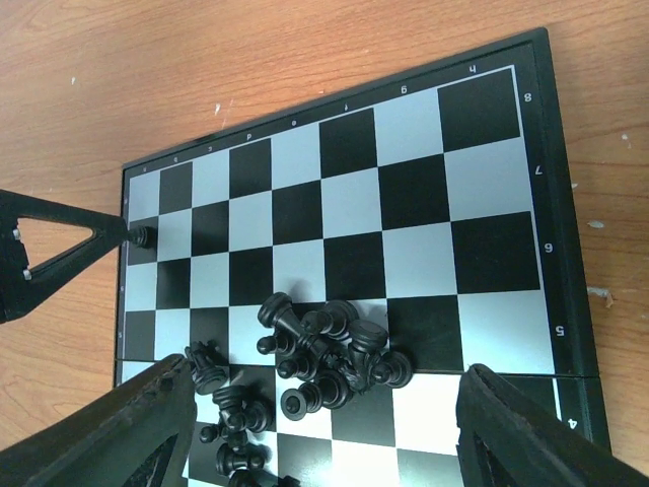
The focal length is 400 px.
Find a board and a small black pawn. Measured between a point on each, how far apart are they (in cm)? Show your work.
Board: pixel (407, 195), depth ≈ 18.4 cm
Small black pawn: pixel (230, 461), depth ≈ 19.7 cm
Offset across the image ≈ 15.7 cm
Depth offset = 19.7 - 18.4 = 1.3 cm
Distance = √(offset across the image² + depth offset²) = √(15.7² + 1.3²) = 15.8 cm
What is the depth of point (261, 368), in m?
0.210
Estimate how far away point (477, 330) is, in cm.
16.2
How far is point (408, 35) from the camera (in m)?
0.212
